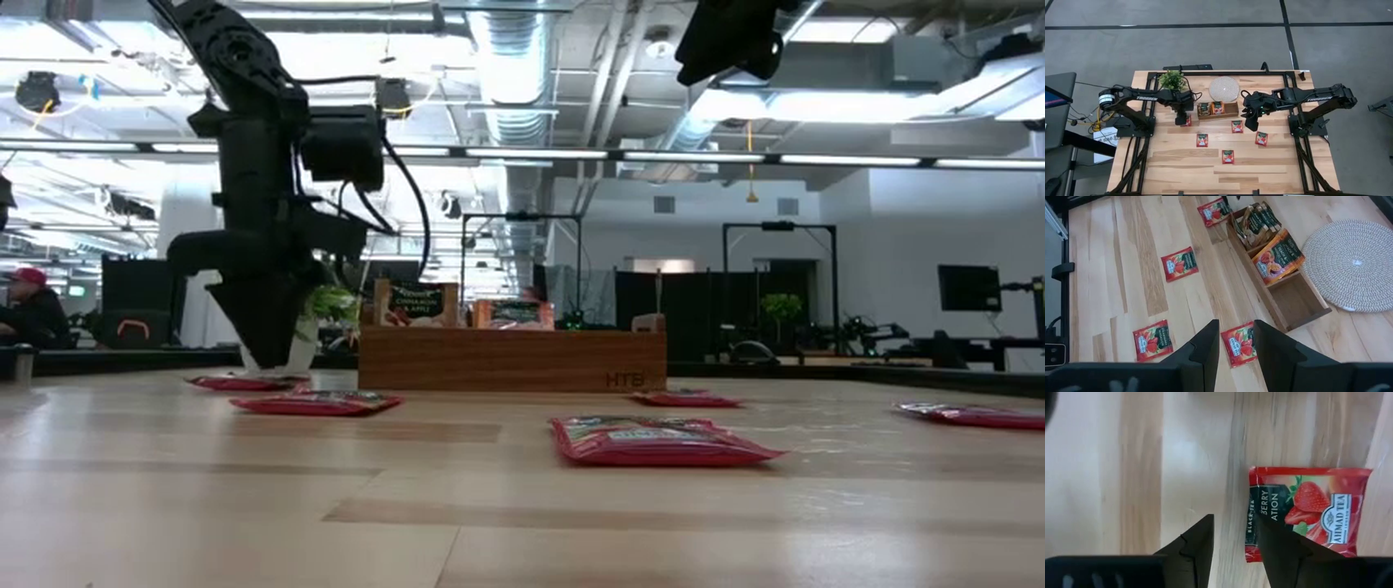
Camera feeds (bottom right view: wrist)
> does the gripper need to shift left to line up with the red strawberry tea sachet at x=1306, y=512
nope
